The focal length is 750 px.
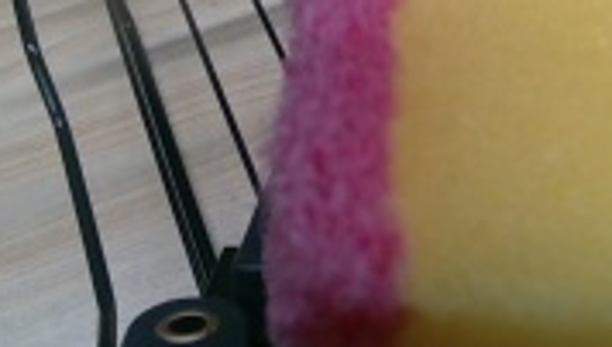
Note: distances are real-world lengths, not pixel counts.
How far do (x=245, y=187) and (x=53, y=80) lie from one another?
2.94 inches

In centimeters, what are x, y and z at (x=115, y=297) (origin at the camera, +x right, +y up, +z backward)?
(-4.8, -3.1, -19.5)

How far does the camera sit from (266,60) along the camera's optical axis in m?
0.23

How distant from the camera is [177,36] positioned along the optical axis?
9.44 inches

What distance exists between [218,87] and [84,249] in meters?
0.06

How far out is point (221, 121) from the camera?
0.22m

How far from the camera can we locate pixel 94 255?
0.20 m

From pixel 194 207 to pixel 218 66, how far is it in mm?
50

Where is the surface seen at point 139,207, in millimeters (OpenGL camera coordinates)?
(-45, -9, -208)

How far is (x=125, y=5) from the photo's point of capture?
0.795 feet

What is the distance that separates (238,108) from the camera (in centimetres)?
22.2

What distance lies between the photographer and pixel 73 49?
0.795ft

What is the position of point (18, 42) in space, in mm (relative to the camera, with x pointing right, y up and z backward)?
(-91, 42, -247)

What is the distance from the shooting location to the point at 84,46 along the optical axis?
242 millimetres

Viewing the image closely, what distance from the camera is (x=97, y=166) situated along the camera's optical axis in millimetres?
217
